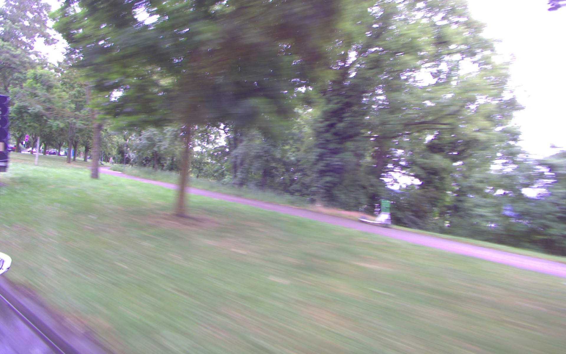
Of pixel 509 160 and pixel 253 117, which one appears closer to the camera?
pixel 253 117

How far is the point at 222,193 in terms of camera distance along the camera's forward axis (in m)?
19.1

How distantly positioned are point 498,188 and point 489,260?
36.7 feet

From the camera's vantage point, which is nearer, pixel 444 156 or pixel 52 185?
pixel 52 185

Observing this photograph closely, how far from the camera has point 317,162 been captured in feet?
50.3

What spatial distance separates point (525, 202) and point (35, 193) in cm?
1944

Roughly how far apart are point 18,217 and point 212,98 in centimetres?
461

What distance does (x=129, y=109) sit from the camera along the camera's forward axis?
22.7ft

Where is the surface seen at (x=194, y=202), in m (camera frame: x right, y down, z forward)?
(-3.09, 0.58, 10.04)

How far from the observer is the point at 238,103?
5.56 metres

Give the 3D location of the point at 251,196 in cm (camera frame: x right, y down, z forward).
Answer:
(-197, 68, 1763)

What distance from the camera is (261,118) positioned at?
506 centimetres

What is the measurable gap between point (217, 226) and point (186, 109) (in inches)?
108

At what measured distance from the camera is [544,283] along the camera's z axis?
211 inches

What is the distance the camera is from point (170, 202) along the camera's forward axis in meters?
9.39

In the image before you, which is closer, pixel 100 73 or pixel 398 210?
pixel 100 73

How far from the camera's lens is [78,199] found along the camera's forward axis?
322 inches

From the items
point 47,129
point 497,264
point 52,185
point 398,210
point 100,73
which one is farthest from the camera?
point 47,129

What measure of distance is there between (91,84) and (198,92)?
103 inches

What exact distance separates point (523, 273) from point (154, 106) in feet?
33.3

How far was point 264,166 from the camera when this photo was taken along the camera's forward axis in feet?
60.7

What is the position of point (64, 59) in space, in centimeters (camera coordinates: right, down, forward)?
(-344, -188, 456)

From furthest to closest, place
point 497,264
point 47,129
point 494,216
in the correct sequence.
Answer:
point 47,129
point 494,216
point 497,264
